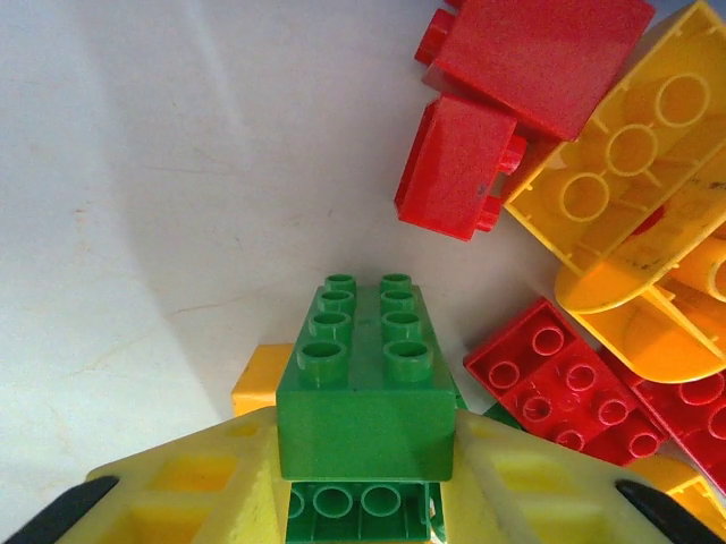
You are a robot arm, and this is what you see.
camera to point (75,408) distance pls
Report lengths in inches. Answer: It's 6.5 in away.
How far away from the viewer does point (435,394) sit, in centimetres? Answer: Estimated at 8.3 cm.
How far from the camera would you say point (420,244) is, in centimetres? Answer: 14.4 cm.
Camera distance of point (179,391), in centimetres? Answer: It's 16.2 cm away.
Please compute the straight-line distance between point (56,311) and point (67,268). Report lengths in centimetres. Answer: About 1.7 cm, straight-line.
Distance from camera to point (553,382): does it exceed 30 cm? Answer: No.
